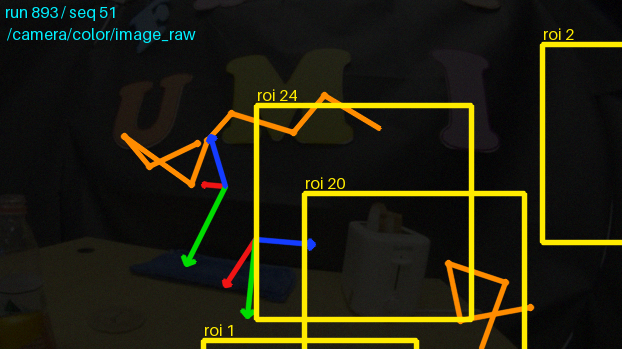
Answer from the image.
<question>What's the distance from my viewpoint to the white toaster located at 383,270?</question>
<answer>17.3 in</answer>
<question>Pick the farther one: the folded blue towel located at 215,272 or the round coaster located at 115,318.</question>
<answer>The folded blue towel</answer>
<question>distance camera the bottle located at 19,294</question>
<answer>5.4 in</answer>
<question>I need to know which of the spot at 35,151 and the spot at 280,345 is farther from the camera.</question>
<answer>The spot at 35,151</answer>
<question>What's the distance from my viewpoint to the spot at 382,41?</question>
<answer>27.9 in</answer>
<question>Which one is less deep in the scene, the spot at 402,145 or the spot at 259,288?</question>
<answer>The spot at 259,288</answer>
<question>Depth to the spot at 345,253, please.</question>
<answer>24.7 in</answer>
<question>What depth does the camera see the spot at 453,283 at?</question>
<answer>24.7 in</answer>
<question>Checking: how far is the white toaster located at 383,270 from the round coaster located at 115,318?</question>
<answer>17.2 in</answer>
